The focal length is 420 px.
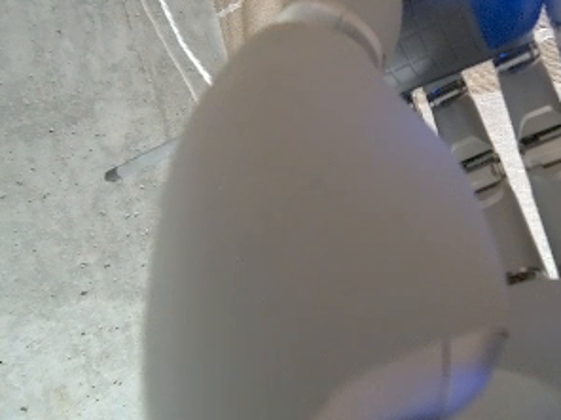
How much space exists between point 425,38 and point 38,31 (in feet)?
3.075

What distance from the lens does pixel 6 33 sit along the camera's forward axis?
0.861 metres

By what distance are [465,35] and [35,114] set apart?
0.920 metres

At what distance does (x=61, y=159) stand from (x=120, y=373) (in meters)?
0.400

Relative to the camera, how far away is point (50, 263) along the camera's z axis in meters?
0.904

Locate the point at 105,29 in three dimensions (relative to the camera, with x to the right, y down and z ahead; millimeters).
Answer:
(-330, -334, 932)

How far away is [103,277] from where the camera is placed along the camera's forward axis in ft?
3.105

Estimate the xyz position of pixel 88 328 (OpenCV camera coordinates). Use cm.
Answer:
(-34.4, 20.2, 93.8)

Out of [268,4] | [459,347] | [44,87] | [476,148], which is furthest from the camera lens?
[44,87]

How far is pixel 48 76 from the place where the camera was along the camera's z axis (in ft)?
2.922

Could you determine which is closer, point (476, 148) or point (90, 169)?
point (476, 148)

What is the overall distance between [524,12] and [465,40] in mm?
17

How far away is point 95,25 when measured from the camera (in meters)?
0.925

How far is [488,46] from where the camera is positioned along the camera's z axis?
10.2 centimetres

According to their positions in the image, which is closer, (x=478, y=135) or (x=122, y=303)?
(x=478, y=135)

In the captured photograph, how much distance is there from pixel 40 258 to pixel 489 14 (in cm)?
93.2

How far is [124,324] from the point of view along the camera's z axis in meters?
0.967

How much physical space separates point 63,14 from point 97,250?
415mm

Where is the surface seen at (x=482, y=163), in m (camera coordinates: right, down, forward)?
(0.061, -0.013, 0.117)

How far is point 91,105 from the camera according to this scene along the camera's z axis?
3.029 feet

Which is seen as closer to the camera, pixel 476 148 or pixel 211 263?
pixel 211 263

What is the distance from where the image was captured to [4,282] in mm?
876

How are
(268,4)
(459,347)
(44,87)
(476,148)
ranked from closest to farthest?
(459,347) → (476,148) → (268,4) → (44,87)
